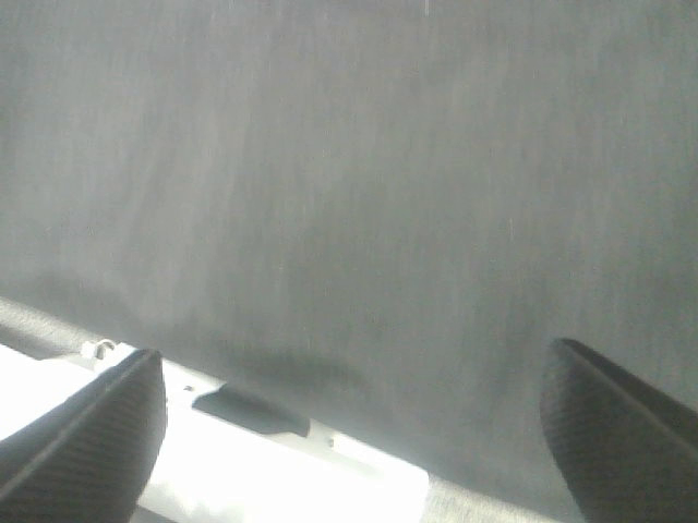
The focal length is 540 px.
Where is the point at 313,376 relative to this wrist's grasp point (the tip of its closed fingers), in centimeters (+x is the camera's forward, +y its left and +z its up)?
(24.0, 2.4, -5.7)

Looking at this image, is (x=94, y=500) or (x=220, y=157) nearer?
(x=94, y=500)

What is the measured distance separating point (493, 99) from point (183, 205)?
220mm

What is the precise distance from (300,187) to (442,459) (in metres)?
0.20

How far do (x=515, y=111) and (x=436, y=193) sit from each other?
68 millimetres

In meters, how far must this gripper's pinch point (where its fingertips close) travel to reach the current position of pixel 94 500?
0.05

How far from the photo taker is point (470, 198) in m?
0.34

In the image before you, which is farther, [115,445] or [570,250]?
[570,250]

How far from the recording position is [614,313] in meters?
0.32

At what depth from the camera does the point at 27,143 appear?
16.44 inches

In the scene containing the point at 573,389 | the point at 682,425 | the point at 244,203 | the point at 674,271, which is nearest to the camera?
the point at 682,425

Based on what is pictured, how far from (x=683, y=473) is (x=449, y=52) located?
0.31 m

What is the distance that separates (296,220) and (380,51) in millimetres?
123

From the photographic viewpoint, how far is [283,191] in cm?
36.8

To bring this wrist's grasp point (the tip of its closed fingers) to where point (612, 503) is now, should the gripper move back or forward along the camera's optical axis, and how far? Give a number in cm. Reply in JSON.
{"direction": "back", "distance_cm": 2.7}

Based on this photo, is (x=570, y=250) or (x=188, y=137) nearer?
(x=570, y=250)

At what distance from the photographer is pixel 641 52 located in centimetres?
32.0

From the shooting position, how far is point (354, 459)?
1.156 ft

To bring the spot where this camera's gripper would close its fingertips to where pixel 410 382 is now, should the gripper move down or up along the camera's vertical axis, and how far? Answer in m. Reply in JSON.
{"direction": "down", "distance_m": 0.058}

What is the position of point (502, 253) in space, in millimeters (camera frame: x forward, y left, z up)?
(335, -94, -7)

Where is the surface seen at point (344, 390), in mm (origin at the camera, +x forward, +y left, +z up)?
(355, 3, -96)

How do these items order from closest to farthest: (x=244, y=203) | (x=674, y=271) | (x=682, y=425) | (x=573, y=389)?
(x=682, y=425), (x=573, y=389), (x=674, y=271), (x=244, y=203)

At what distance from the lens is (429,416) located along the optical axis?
342 millimetres

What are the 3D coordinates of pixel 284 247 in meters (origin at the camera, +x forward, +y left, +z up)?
(0.367, 0.044, -0.004)

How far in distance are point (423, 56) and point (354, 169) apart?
0.08 m

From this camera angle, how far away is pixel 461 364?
0.34 metres

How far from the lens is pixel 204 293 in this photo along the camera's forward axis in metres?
0.38
